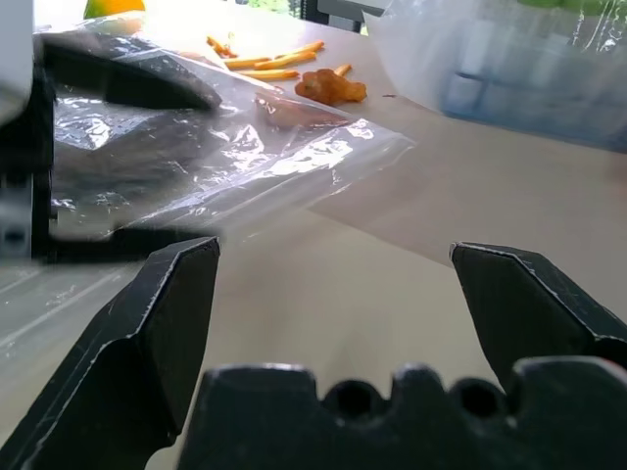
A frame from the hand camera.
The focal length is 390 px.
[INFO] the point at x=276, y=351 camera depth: 17.3 centimeters
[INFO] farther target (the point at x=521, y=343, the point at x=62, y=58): the point at x=62, y=58
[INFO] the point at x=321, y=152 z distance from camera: 28.4 centimeters
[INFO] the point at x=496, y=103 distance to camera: 33.8 centimeters
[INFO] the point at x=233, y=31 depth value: 49.3 centimeters
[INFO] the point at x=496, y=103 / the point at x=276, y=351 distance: 29.7 centimeters
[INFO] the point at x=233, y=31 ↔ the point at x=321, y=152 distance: 30.7 centimeters
